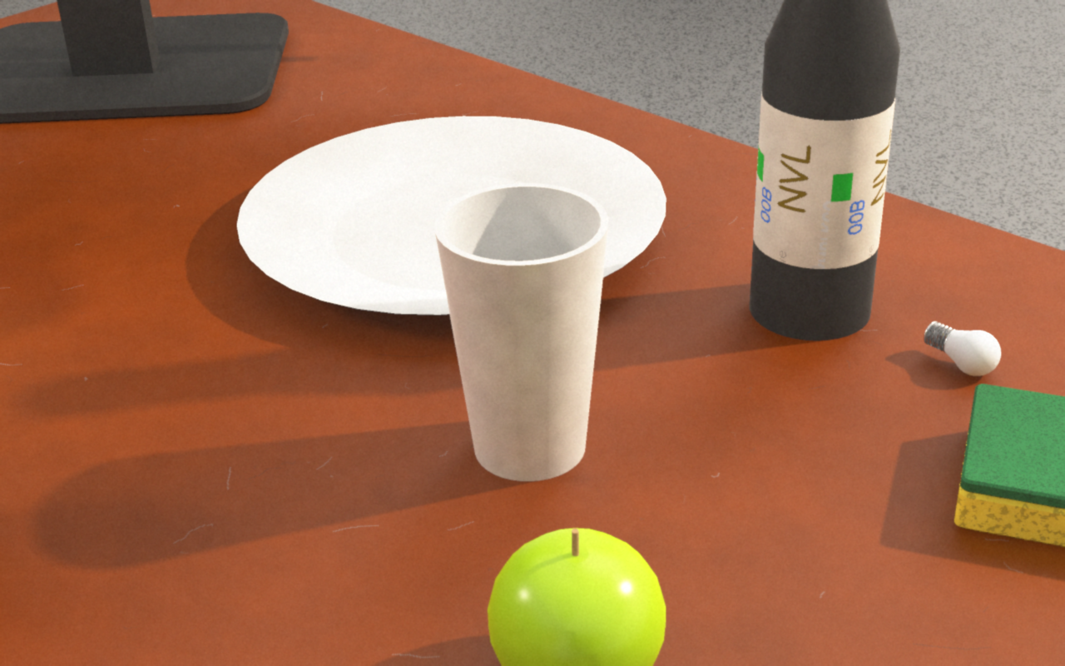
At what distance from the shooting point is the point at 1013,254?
0.762m

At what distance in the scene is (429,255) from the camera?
30.35 inches

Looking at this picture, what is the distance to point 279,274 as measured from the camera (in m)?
0.729

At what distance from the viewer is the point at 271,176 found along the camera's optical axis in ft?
2.703

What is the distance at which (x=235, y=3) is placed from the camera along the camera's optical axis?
3.718ft

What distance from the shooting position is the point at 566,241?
60.3 cm

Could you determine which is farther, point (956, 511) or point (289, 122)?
point (289, 122)

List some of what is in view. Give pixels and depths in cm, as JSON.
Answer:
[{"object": "bulb", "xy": [965, 348], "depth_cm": 65.7}, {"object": "plate", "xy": [394, 192], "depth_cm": 83.6}]

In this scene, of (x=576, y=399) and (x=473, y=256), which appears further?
(x=576, y=399)

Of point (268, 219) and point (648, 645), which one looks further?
point (268, 219)

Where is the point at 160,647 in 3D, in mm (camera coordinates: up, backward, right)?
(-116, -534, -138)

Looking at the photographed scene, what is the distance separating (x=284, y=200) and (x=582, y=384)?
0.285 m

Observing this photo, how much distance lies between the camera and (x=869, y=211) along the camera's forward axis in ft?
2.185

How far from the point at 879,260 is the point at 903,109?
205.7cm

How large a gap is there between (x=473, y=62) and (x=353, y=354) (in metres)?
0.376

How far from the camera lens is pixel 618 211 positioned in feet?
2.592

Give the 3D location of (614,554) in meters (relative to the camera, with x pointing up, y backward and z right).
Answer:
(-0.075, -0.487, 0.028)

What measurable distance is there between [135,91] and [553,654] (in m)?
0.620
